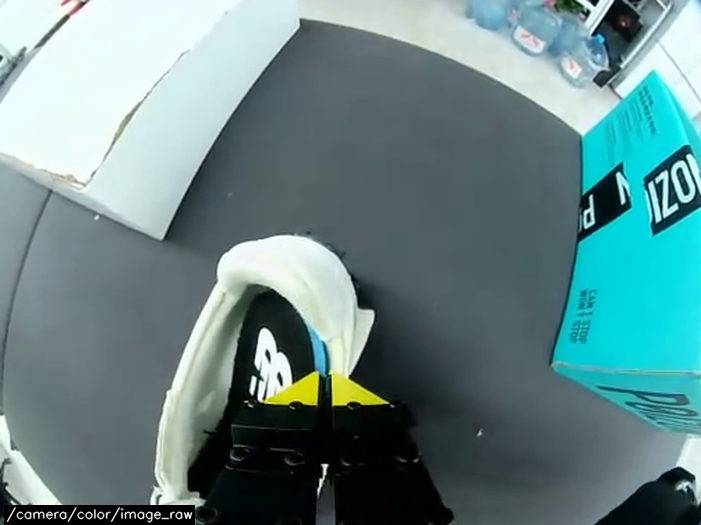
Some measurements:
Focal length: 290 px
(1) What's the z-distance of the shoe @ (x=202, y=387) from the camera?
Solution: 11 cm
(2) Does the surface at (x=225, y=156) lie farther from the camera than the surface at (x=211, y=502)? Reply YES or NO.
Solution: YES
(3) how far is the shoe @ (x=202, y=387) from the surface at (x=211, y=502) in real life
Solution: 7 cm
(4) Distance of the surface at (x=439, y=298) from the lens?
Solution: 21 cm
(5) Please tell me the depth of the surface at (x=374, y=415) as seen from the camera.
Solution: 8 cm
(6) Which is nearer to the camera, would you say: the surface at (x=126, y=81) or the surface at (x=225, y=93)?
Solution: The surface at (x=126, y=81)
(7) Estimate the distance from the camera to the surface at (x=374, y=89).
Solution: 25 cm
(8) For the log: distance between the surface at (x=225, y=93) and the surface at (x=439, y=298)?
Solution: 24 cm
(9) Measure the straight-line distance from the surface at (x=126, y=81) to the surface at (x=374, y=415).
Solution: 24 cm
